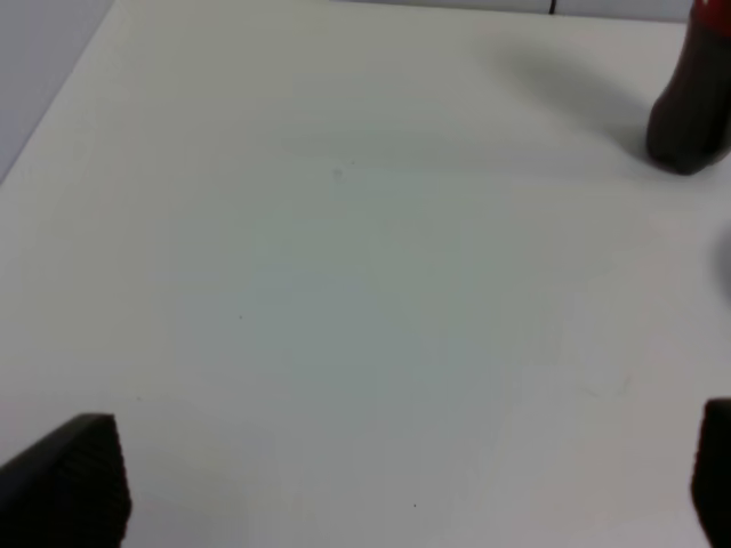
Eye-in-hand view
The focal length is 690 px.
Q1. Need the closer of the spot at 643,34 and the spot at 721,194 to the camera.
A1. the spot at 721,194

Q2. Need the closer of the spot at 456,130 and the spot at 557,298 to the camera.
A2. the spot at 557,298

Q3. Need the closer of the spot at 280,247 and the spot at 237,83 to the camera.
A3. the spot at 280,247

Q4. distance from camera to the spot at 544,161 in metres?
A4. 0.530 m

